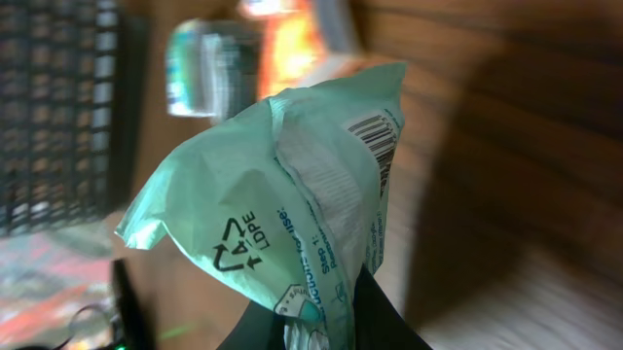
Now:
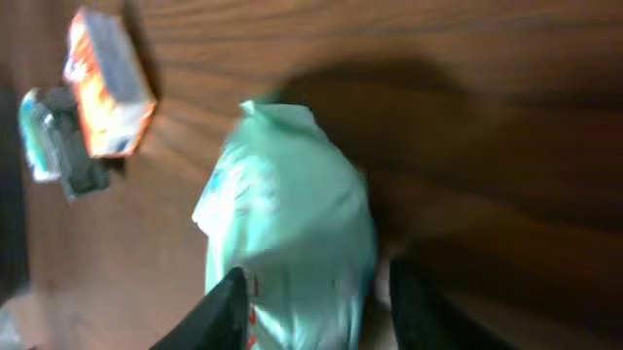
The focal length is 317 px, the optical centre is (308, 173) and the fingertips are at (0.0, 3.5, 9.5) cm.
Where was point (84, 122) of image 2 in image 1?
[269, 63]
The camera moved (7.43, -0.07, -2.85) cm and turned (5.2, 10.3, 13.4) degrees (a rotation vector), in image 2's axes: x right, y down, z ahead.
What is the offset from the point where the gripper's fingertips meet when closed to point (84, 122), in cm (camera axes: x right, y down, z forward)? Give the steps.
Match in image 1: (269, 63)
Lens distortion: small
Corrected for the turn = (269, 63) rotated by (-5.2, -10.3, -13.4) degrees = (189, 109)
Shift in x = 189 - 84 = 105 px
Pixels from centre = 189 - 308 = -119 px
Depth = (focal length × move right - pixels from centre × move ahead) / shift = (317 × 7.43 - (-119) × (-2.85)) / 105 = (2355.31 - 339.15) / 105 = 2016.16 / 105 = 19.2 cm
Right of the camera ≈ -13.8 cm
Down from the camera ≈ -3.2 cm
Offset = (right, down, depth) - fingertips = (-13.8, -3.2, 19.2) - (0.0, 3.5, 9.5) = (-13.8, -6.7, 9.7) cm
Between the fingers? no
